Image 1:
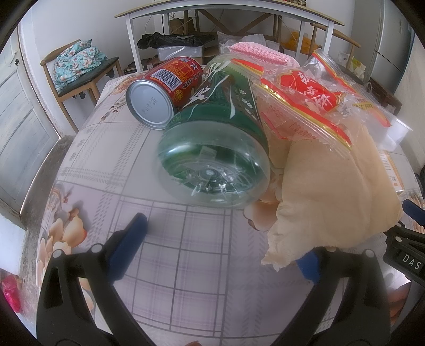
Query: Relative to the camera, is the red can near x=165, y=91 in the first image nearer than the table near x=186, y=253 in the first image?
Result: No
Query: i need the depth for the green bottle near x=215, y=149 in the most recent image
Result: 7.6 centimetres
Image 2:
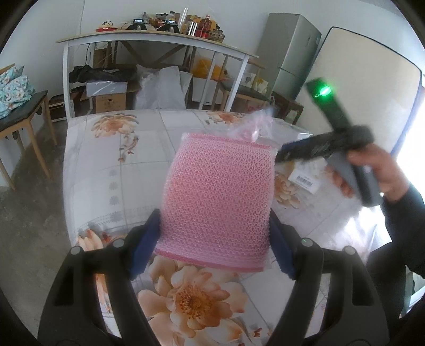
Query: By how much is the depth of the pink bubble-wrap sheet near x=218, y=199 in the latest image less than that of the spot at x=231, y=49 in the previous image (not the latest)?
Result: 5.7 centimetres
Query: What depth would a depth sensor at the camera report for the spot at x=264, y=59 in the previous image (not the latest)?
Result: 15.8 centimetres
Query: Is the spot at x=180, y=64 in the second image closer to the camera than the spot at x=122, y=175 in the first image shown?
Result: No
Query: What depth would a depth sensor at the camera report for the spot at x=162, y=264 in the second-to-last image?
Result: 9.8 centimetres
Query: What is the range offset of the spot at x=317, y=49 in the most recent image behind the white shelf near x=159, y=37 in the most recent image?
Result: 84.8 centimetres
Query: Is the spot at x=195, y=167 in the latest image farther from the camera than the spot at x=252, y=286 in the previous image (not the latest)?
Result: Yes
